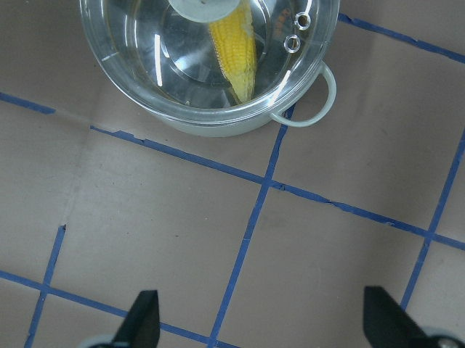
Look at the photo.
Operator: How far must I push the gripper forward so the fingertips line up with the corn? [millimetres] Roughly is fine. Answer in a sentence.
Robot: Looking down the gripper's axis, the fingertips are behind the corn by 220 millimetres.
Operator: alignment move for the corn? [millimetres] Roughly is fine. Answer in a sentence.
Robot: Along its own axes, the gripper should go toward the corn by 15 millimetres to the left and 185 millimetres up.
